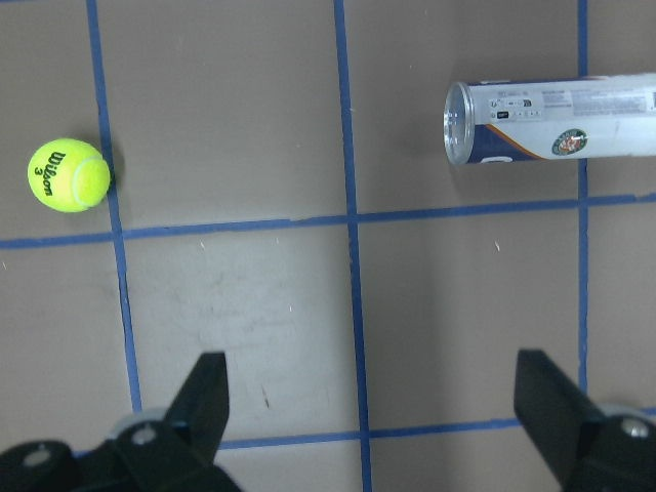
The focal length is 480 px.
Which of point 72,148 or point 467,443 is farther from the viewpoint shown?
point 467,443

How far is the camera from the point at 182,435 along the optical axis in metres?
0.108

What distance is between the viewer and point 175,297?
0.495m

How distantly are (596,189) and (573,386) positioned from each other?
441 millimetres

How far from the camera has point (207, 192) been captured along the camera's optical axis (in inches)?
19.04

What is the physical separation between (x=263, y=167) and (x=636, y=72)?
1.275 feet

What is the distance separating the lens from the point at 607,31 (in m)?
0.478

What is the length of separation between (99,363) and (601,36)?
0.612 metres

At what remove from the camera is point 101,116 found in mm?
472

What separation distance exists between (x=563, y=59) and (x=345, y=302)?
1.080 ft

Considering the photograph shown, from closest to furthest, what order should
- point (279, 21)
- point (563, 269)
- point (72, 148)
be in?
point (72, 148)
point (279, 21)
point (563, 269)

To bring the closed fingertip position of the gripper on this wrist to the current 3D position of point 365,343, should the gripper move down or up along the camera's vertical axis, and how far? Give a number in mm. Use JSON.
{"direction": "down", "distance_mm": 67}

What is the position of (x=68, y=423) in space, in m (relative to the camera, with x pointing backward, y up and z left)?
(-0.508, -0.191, 0.285)

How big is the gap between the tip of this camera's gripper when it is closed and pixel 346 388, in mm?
371

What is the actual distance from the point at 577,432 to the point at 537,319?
43.4cm

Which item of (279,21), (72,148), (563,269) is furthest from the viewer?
(563,269)

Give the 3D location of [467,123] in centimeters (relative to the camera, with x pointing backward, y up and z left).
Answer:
(-41.3, 10.4, -11.3)

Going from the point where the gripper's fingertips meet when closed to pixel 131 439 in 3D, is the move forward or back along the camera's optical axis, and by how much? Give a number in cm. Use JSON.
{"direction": "back", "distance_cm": 6.3}

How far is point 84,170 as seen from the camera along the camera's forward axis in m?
0.426

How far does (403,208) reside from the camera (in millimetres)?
492

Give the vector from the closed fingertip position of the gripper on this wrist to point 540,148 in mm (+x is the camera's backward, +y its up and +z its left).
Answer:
(-266, 124, -170)

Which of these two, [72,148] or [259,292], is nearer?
[72,148]

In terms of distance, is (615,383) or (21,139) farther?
(615,383)

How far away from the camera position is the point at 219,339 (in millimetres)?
502

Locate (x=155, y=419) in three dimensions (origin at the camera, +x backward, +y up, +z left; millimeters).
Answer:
(-113, -41, 43)

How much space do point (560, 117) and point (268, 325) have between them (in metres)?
0.340

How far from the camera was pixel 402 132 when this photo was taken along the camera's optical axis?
0.483 m
